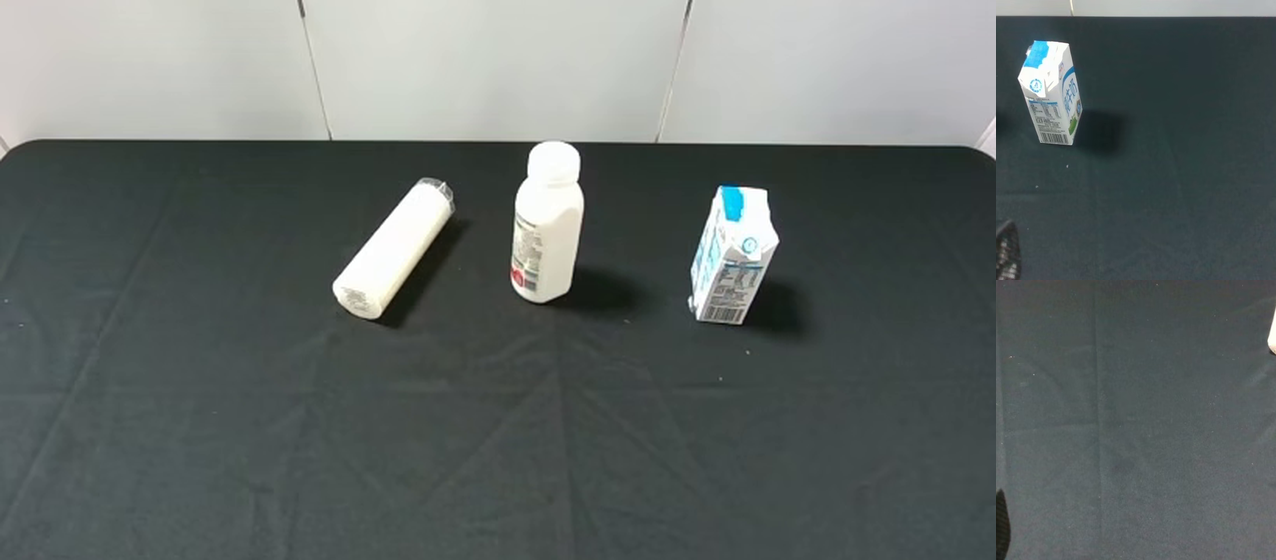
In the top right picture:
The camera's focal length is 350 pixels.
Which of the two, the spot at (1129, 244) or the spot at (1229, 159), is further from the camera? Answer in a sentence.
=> From the camera's viewpoint, the farther of the spot at (1129, 244) and the spot at (1229, 159) is the spot at (1229, 159).
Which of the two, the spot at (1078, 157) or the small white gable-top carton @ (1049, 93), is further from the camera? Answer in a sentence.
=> From the camera's viewpoint, the farther of the spot at (1078, 157) and the small white gable-top carton @ (1049, 93) is the spot at (1078, 157).
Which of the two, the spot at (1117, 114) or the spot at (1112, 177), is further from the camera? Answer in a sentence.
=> From the camera's viewpoint, the farther of the spot at (1117, 114) and the spot at (1112, 177) is the spot at (1117, 114).
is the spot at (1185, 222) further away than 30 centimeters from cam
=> Yes.
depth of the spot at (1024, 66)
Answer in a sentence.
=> The photo places the spot at (1024, 66) at a depth of 38.4 centimeters.
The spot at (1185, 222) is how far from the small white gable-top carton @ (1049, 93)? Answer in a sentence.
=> The vector from the small white gable-top carton @ (1049, 93) to the spot at (1185, 222) has a length of 20.3 centimeters.
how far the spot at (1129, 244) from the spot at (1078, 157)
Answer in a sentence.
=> A straight line from the spot at (1129, 244) to the spot at (1078, 157) would be 12.8 centimeters long.
